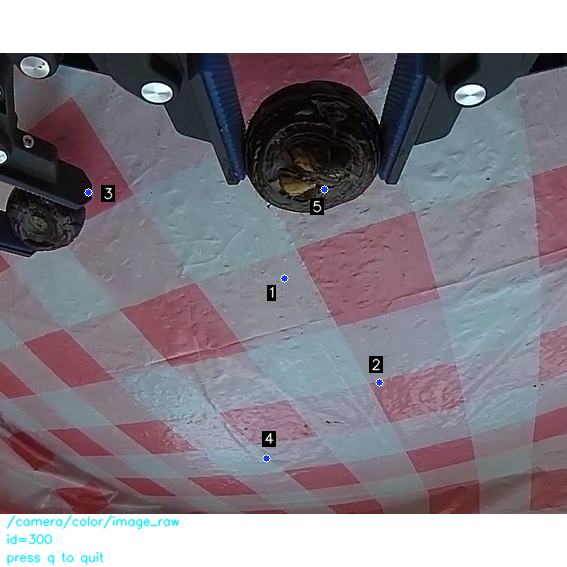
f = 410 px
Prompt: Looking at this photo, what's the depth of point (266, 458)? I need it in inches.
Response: 13.4 inches

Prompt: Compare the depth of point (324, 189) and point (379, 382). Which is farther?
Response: point (379, 382)

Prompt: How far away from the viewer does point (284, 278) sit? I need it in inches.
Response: 8.1 inches

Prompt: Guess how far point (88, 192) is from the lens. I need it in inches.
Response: 6.0 inches

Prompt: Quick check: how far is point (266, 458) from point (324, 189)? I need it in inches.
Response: 11.4 inches

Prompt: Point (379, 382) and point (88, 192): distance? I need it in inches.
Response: 7.9 inches

